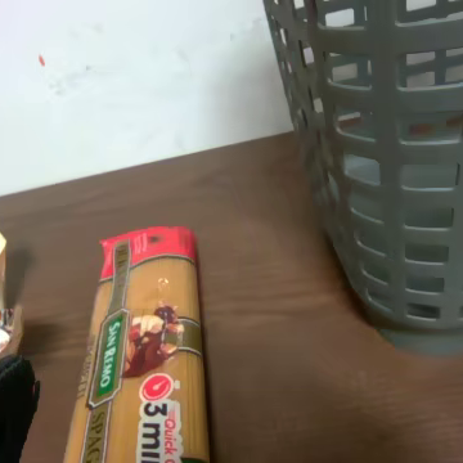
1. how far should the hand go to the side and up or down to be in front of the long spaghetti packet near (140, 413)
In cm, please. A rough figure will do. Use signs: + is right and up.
(-5, -12)
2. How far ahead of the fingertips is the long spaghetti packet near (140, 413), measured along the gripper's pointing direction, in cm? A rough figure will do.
10
